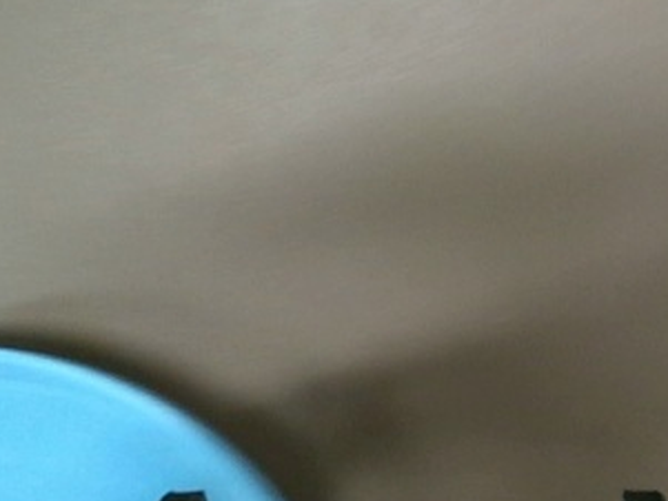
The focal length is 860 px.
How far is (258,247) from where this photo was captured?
246mm

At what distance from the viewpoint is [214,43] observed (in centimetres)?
23.7

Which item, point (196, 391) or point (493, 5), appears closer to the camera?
point (493, 5)

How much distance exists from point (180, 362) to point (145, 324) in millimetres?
14

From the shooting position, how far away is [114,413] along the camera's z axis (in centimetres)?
24.1

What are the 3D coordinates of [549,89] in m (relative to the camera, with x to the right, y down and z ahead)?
(0.059, -0.044, 0.229)

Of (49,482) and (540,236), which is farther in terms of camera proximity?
(49,482)

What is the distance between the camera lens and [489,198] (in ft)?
0.78

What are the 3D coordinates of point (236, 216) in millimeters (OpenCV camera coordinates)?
(-26, -10, 245)

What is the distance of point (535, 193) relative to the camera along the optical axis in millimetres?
234

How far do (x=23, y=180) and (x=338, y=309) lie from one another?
93mm

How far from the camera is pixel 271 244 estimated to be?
245 mm

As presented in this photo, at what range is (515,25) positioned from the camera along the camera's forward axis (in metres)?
0.23

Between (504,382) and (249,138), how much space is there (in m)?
0.10

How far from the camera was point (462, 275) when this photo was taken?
24.1cm

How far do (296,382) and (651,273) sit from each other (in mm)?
106

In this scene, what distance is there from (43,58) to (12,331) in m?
0.08

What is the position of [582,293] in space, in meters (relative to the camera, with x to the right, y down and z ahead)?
(0.071, 0.012, 0.238)

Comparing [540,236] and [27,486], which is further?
[27,486]

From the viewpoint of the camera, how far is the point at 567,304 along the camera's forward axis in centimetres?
23.9

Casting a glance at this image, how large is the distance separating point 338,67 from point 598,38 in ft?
0.23
